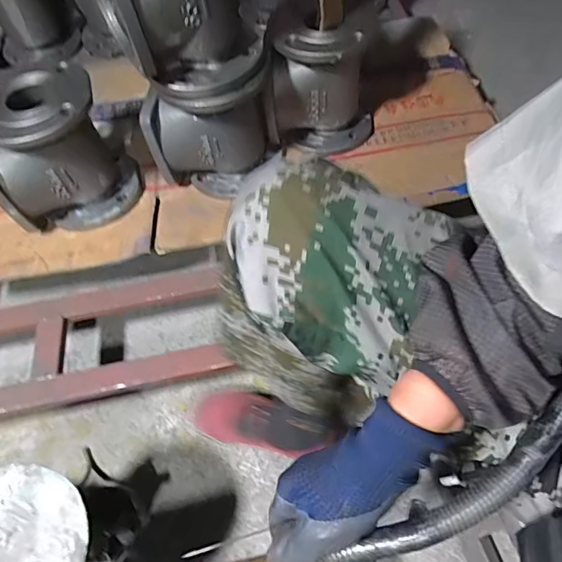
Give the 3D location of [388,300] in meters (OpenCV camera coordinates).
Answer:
(0.081, 0.015, 0.334)

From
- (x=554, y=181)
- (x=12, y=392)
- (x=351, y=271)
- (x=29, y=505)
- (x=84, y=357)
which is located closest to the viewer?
(x=554, y=181)

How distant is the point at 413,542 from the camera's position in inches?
11.56

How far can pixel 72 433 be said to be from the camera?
742mm

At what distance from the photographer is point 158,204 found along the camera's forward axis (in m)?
0.821

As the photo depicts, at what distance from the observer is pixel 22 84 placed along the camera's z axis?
0.690 meters

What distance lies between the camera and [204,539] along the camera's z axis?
641mm

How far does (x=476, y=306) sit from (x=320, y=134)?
2.077 feet

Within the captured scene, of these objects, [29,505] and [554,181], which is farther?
[29,505]

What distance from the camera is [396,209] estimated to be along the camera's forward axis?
351 mm

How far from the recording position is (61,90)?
2.216 feet

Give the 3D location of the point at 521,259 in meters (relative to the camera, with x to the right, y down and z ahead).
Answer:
(0.142, -0.013, 0.257)

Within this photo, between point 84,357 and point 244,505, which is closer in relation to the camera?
point 244,505

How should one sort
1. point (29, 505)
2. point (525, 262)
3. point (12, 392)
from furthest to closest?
point (12, 392), point (29, 505), point (525, 262)

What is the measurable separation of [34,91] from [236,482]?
2.140 feet

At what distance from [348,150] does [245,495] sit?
63.1 centimetres

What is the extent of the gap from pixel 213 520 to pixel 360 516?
46.0 cm

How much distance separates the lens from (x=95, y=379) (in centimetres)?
64.9

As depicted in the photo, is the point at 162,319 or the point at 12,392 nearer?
the point at 12,392

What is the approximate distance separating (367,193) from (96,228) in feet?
1.923

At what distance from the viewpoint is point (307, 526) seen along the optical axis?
28.4 cm

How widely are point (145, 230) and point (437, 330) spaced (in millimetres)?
598

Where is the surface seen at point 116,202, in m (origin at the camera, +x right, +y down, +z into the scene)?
(-0.281, -0.134, 0.806)
